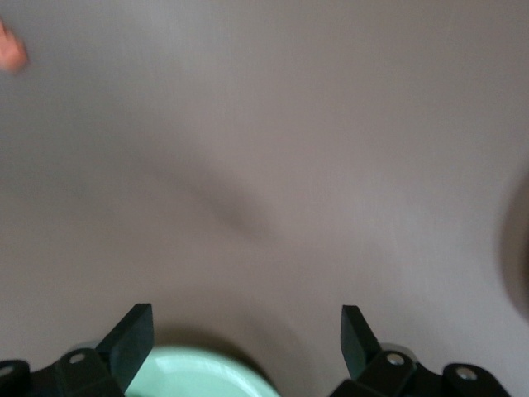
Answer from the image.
Quick sanity check: is the green plate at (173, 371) closer than 100 mm to the end effector tips?
a. No
b. Yes
a
